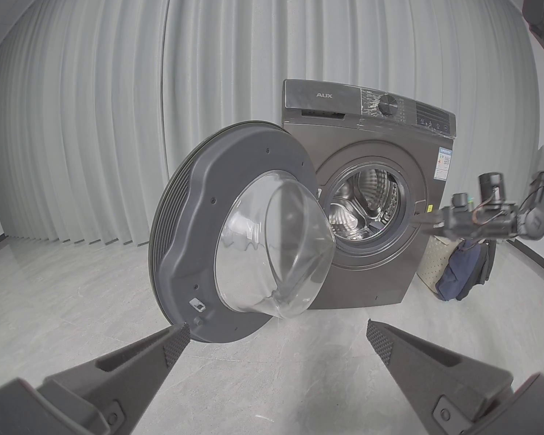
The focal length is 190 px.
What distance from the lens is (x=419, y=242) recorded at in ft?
2.009

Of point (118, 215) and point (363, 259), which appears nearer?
point (363, 259)

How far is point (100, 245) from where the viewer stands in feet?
3.923

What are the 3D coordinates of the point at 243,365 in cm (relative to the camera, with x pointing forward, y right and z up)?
(52.7, -9.7, -49.9)

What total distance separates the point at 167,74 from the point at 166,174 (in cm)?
56.4

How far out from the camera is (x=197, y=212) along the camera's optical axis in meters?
0.227

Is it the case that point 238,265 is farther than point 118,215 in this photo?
No

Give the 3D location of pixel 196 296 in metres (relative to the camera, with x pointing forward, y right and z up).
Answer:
(0.249, -0.110, -0.113)

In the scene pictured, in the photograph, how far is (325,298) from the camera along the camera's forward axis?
723 mm

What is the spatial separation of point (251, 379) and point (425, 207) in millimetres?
835

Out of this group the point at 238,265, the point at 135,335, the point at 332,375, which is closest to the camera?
the point at 238,265

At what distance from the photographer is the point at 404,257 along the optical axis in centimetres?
63.7

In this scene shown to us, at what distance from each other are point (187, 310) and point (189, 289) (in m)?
0.034

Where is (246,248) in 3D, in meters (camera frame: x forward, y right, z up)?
(0.266, -0.037, -0.044)

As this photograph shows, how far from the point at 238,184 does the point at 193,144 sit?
91.8cm

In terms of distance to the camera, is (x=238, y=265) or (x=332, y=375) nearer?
(x=238, y=265)

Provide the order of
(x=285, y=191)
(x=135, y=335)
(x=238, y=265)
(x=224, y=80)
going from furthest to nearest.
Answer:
(x=224, y=80)
(x=135, y=335)
(x=285, y=191)
(x=238, y=265)

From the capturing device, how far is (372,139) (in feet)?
1.620

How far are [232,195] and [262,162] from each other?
78 millimetres

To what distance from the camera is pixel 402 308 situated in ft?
2.400

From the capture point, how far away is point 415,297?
788mm

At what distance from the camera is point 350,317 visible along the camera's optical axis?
2.342ft

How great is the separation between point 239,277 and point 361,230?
2.224ft
